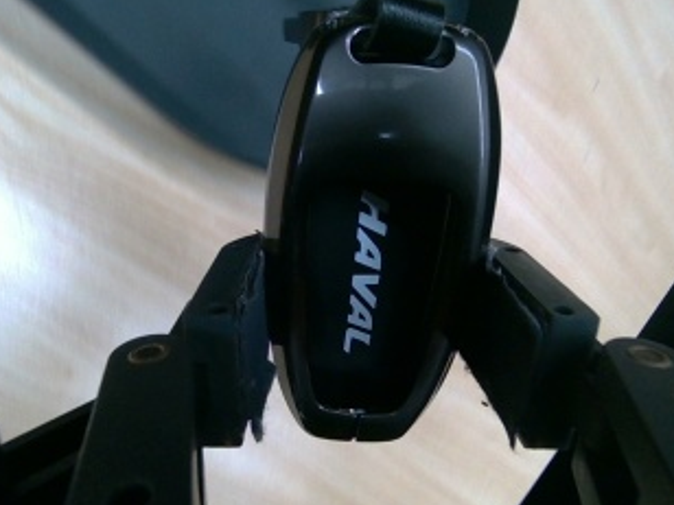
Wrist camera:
Q1. At which pixel can you see a glossy black car key fob, and how far away, in m?
A1. (379, 213), 0.08 m

Q2. Give me the range from the camera to the spot at pixel (103, 147). Use m. No need to be exact.
A2. 0.16

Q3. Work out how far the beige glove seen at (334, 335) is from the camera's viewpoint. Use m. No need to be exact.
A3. beige glove not visible

